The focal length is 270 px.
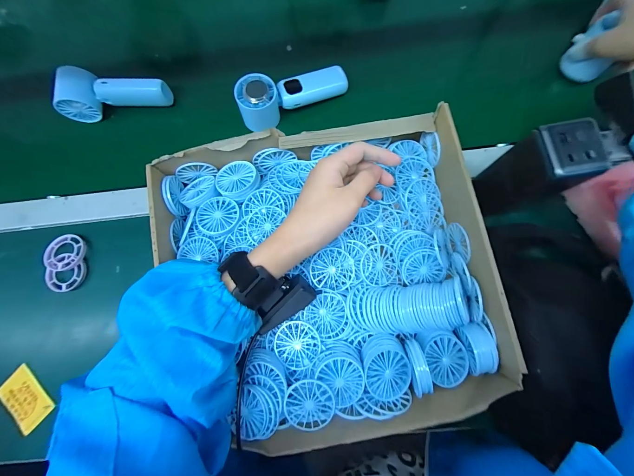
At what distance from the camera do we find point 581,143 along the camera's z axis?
0.237m

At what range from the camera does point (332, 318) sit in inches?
11.96

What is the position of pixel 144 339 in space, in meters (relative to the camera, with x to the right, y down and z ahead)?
(-0.129, 0.076, 0.207)

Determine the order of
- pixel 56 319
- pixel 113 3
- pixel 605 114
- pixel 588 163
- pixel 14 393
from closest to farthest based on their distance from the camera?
pixel 588 163
pixel 605 114
pixel 14 393
pixel 56 319
pixel 113 3

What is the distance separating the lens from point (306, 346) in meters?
0.297

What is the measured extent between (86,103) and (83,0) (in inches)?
20.88

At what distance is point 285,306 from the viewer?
274mm

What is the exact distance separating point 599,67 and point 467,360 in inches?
16.50

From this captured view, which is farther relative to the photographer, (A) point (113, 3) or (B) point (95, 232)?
(A) point (113, 3)

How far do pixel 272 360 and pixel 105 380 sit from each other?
0.145m

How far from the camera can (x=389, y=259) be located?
336mm

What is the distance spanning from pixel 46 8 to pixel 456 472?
3.572 ft

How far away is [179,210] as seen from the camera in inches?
13.49

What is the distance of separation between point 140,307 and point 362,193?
201 millimetres

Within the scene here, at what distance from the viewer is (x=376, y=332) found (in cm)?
31.0

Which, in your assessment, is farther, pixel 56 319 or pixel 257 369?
pixel 56 319

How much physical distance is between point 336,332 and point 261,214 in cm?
16.2

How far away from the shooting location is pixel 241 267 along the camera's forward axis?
0.787ft

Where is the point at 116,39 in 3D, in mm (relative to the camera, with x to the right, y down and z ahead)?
(-573, -568, 787)

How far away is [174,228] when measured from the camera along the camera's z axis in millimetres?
334

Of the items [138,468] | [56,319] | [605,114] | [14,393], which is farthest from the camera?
[56,319]

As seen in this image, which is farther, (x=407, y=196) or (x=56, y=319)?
(x=56, y=319)

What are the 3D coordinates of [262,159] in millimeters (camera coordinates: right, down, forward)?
(-69, -101, 351)
